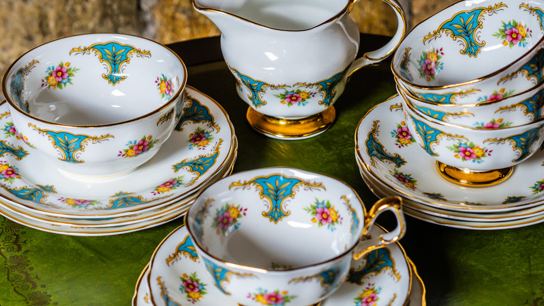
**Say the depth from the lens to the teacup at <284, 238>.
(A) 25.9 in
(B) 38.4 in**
A

